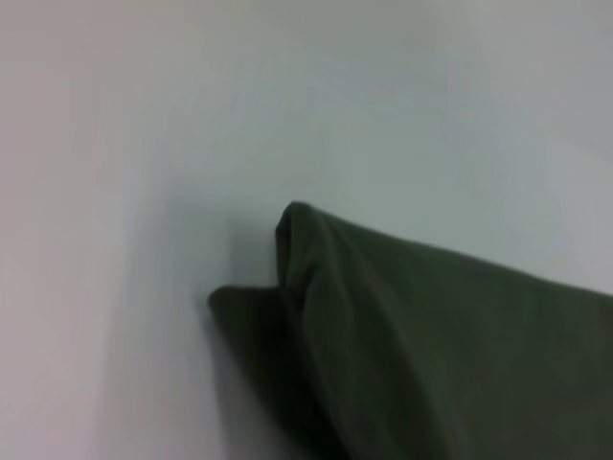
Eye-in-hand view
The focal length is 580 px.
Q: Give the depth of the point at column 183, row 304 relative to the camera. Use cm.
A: 22.4
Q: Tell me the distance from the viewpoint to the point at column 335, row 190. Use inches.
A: 12.3
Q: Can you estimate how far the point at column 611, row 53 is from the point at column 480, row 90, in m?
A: 0.446
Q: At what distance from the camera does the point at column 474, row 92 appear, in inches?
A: 19.1
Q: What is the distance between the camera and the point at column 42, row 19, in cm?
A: 26.3
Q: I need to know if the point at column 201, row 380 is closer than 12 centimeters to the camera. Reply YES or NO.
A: NO
